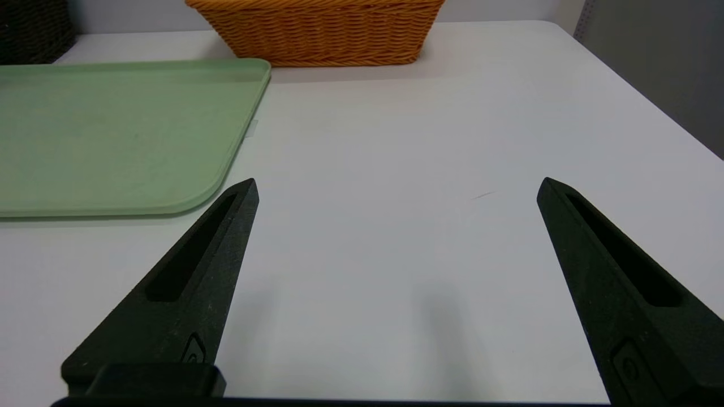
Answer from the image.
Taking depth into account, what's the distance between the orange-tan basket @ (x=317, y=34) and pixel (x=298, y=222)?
The orange-tan basket @ (x=317, y=34) and pixel (x=298, y=222) are 263 mm apart.
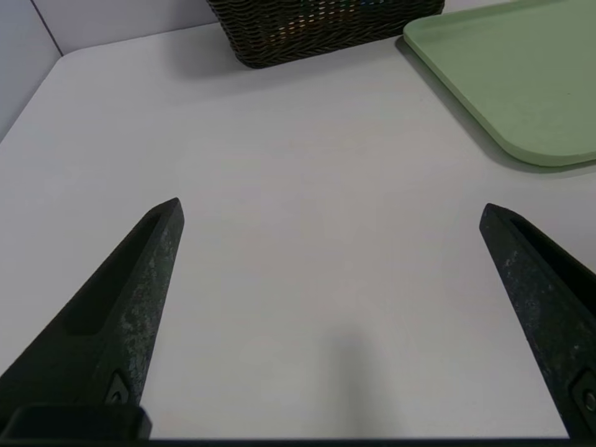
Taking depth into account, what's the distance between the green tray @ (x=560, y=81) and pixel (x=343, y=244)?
The green tray @ (x=560, y=81) and pixel (x=343, y=244) are 246 mm apart.
